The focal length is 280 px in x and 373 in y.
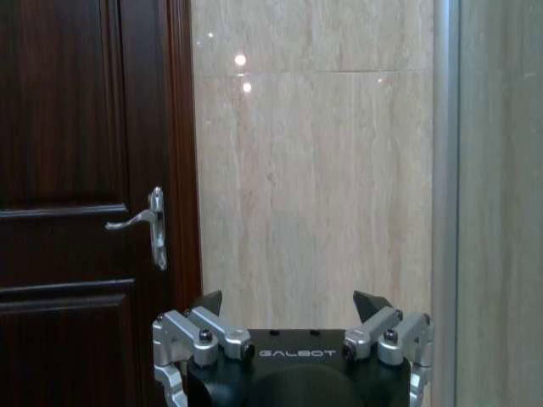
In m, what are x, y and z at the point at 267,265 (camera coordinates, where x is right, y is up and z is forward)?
(-0.016, -0.095, 0.591)

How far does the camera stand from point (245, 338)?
0.127m

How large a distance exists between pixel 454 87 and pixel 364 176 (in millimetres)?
225

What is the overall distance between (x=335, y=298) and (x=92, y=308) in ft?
1.933

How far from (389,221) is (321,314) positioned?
0.215 m

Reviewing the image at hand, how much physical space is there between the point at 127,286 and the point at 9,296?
0.280 m

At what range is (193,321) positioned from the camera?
147 millimetres

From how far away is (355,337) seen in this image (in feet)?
0.429

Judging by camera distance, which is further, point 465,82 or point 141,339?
point 141,339

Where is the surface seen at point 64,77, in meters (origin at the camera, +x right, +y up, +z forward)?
(-0.498, 0.229, 0.636)

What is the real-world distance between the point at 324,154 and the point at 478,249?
37.7 centimetres

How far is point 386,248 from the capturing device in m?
0.607

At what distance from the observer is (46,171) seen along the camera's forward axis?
2.116ft

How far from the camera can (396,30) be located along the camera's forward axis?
583mm

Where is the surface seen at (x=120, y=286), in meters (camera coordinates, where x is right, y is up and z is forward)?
(-0.381, -0.147, 0.668)

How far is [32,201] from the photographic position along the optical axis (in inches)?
25.47

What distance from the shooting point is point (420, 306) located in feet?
2.051

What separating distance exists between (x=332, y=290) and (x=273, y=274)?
0.436ft

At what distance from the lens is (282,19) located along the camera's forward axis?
565mm
